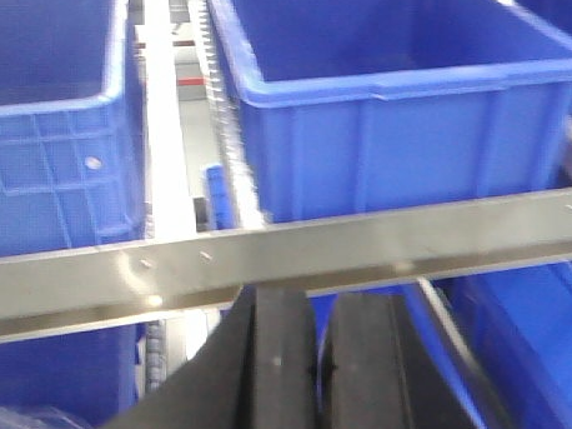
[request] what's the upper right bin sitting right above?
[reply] A grey metal crossbar of the rack
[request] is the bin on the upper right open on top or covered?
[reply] Open on top
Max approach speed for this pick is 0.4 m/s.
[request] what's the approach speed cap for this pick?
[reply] The approach speed is capped at 0.4 m/s.
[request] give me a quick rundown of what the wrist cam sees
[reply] The camera faces a metal rack holding blue plastic bins on more than one level. A grey crossbar runs across the middle, with a metal upright on the left. The dark gripper fingers show at the bottom of the frame.
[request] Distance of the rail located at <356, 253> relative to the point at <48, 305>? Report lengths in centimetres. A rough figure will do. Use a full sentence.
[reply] Taking depth into account, the point at <48, 305> and the rail located at <356, 253> are 30 cm apart.
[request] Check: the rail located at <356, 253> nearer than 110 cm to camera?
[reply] yes
